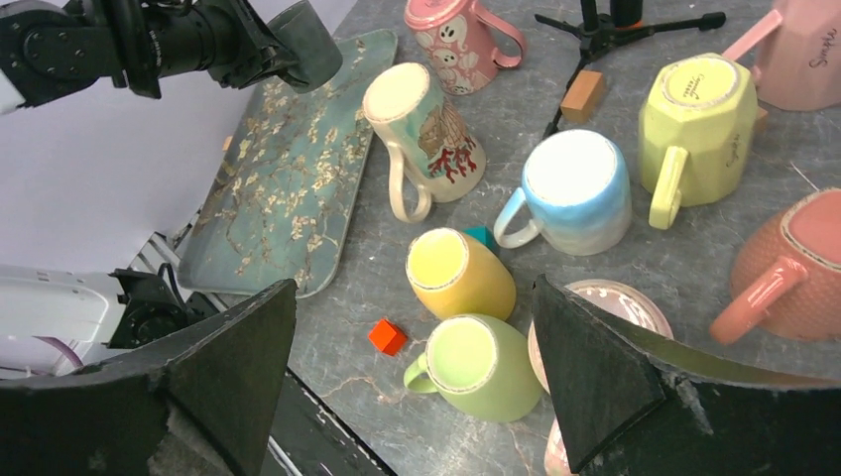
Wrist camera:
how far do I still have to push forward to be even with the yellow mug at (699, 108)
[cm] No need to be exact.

Estimated 18 centimeters.

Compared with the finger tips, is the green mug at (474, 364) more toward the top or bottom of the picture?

The green mug at (474, 364) is nearer the bottom of the picture than the finger tips.

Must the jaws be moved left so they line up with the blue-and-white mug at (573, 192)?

nope

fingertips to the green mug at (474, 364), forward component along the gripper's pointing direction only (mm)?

I'd say 41 millimeters.

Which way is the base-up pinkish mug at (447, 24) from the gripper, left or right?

I'm going with right.

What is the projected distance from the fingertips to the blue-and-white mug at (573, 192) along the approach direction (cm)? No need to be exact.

The blue-and-white mug at (573, 192): 16 centimeters.

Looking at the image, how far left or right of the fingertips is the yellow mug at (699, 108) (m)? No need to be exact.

Maybe 0.20 meters to the right.

